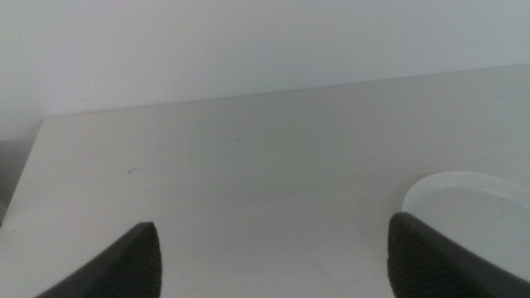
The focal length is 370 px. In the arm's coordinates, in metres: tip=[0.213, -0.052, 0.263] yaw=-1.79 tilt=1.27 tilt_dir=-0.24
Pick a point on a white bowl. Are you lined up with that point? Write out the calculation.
White bowl: pixel (472, 205)
Going straight down, the gripper lands: below the picture
Error right in the picture ~ 0.270 m
Error up in the picture ~ 0.253 m
Picture right, in the arm's axes = (cos(yaw), sin(yaw)) = (cos(-1.79), sin(-1.79)) = (-0.217, -0.976)
Picture up, in the arm's axes = (-sin(yaw), cos(yaw)) = (0.976, -0.217)
Move = error right * picture right + error up * picture up = 0.270 * (-0.217, -0.976) + 0.253 * (0.976, -0.217) = (0.188, -0.318) m
Goal = tip + move = (0.213, -0.052) + (0.188, -0.318) = (0.401, -0.370) m
Length of the move = sqrt(0.188**2 + (-0.318)**2) = 0.369 m
Lined up (within 0.02 m)? 0.369 >= 0.02, so no
